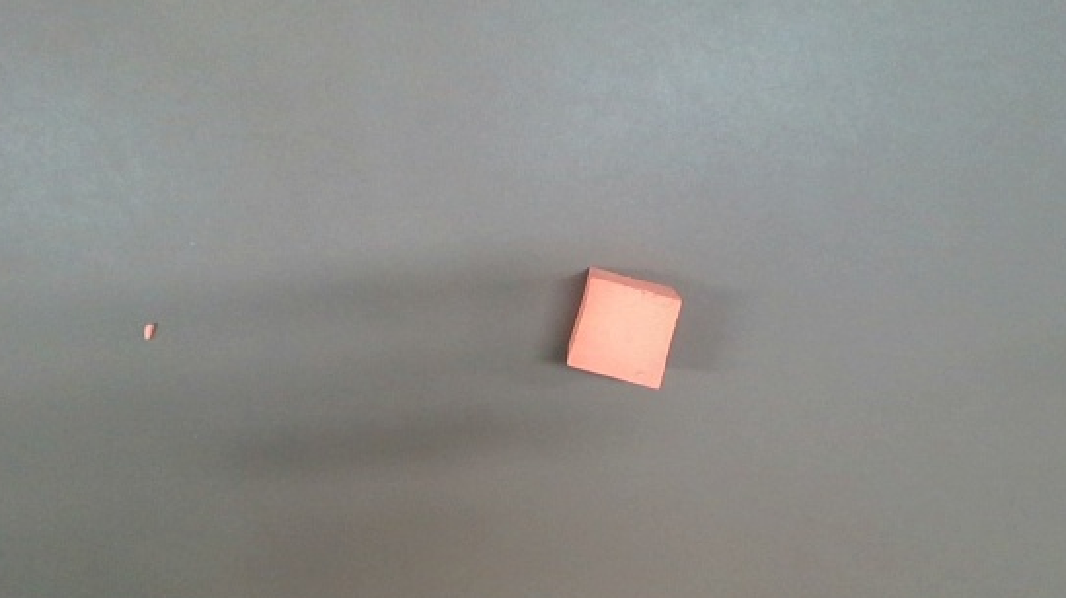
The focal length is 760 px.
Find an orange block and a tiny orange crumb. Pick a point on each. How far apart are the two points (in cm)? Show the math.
Orange block: pixel (622, 328), depth ≈ 47.8 cm
Tiny orange crumb: pixel (147, 334), depth ≈ 55.8 cm
Gap in the image plane ≈ 34.5 cm
Depth gap = 55.8 - 47.8 = 8.0 cm
Distance = sqrt(gap in the image plane^2 + depth gap^2) = sqrt(34.5^2 + 8.0^2) = 35.4 cm
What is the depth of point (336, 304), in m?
0.546
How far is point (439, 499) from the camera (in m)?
0.589
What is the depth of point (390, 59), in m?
0.493
